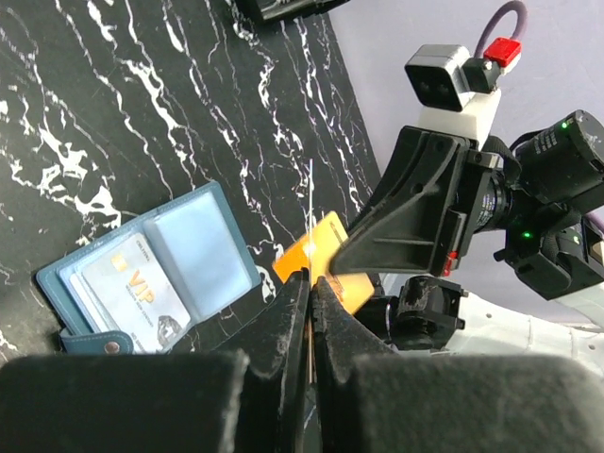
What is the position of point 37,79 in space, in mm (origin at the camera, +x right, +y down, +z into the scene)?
(-176, -98, 275)

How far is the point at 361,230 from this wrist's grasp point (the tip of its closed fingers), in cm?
13.2

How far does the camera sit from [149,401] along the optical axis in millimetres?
32

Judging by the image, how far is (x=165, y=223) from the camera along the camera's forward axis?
0.324m

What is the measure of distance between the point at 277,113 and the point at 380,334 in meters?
0.309

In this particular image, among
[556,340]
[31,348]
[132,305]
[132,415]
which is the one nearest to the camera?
[132,415]

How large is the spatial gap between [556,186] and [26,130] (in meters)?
0.371

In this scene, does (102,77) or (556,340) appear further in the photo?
(556,340)

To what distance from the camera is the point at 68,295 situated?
0.268 meters

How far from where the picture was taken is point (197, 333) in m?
0.359

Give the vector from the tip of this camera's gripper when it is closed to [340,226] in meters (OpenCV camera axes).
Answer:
(0.023, -0.019, 0.118)

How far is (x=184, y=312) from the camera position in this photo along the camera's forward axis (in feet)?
1.101

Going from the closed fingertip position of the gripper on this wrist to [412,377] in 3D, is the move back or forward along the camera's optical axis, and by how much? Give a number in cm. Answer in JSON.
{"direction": "back", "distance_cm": 11.7}

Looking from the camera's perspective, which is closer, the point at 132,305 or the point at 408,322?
the point at 132,305

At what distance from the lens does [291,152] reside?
51.0 centimetres

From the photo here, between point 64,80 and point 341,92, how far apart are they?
0.435 metres

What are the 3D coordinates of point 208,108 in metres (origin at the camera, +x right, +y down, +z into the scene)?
(-0.091, -0.115, 0.401)

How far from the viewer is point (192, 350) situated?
35.3 centimetres

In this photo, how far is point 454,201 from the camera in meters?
0.289

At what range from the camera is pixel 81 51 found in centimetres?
30.3

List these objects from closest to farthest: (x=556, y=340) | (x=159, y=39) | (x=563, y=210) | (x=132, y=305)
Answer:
1. (x=132, y=305)
2. (x=563, y=210)
3. (x=159, y=39)
4. (x=556, y=340)

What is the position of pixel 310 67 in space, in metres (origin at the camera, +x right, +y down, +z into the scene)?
(0.012, -0.223, 0.573)

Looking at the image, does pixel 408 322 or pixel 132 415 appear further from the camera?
pixel 408 322

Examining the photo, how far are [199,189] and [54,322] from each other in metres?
0.144

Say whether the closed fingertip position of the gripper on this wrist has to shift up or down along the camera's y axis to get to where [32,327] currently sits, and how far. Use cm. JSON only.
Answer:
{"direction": "down", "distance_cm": 4.4}

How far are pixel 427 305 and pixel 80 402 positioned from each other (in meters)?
0.502

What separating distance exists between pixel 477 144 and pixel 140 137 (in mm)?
260
